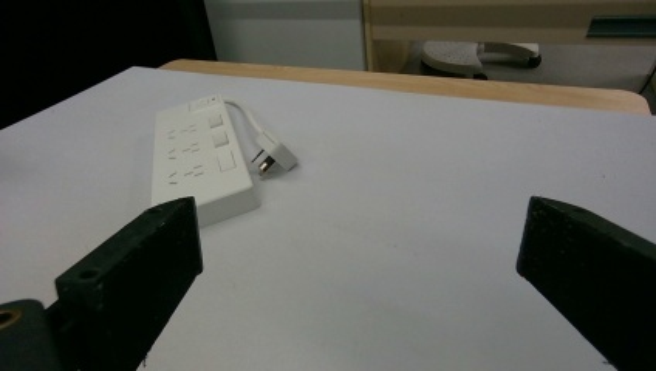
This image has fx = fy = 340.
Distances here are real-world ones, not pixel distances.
(1) Determine the distance from the point at [336, 180] to the point at [540, 64].
Solution: It's about 1912 millimeters.
(2) Does the point at [293, 36] appear closer to the camera than the point at [336, 180] in this picture? (Y/N)
Solution: N
(3) What's the range from the camera to the point at [514, 314]?
Solution: Somewhere near 194 millimeters.
